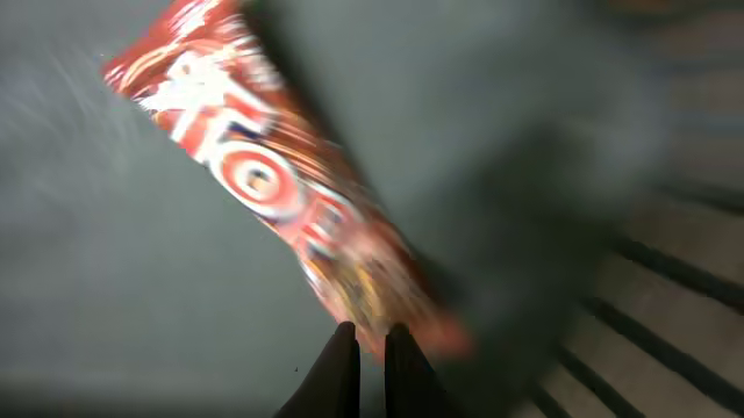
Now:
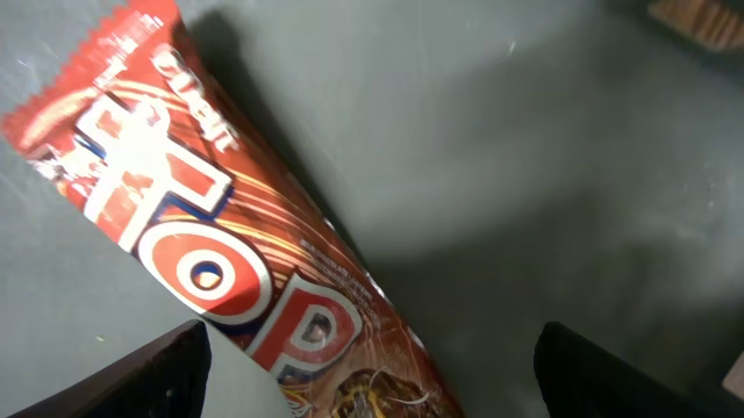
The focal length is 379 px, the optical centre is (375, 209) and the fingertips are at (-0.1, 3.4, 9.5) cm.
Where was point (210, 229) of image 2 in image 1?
[260, 147]
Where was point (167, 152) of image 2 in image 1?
[230, 92]
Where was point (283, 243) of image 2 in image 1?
[309, 160]
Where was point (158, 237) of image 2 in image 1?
[223, 152]
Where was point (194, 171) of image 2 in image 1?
[248, 106]
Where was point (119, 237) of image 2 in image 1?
[195, 151]
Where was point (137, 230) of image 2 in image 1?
[209, 146]
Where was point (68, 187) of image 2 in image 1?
[159, 116]
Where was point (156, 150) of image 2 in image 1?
[222, 90]
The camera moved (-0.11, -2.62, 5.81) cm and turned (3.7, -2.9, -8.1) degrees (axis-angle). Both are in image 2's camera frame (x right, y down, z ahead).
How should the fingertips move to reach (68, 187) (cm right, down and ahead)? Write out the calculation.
Same point in image 1: (159, 116)
Lens distortion: small
With the camera's turn undone = (159, 116) rotated by (-3.7, 2.9, 8.1) degrees = (200, 117)
Shift in x = 200 - 68 = 132 px
Pixels from centre = 200 - 375 = -175 px
Depth = (focal length * move right - pixels from centre * move ahead) / shift = (379 * (-0.11) - (-175) * 5.81) / 132 = (-41.69 - (-1016.75)) / 132 = 975.06 / 132 = 7.4 cm
Right of the camera = (x - centre x) * depth / focal length = (68 - 375) * 7.4 / 379 = -6.0 cm
Down from the camera = (y - centre y) * depth / focal length = (187 - 209) * 7.4 / 379 = -0.4 cm
From the fingertips = (right, down, depth) - fingertips = (-6.0, -0.4, 7.4) - (-0.1, 3.4, 9.5) = (-5.9, -3.8, -2.1) cm
Would the fingertips close on that exact spot? no
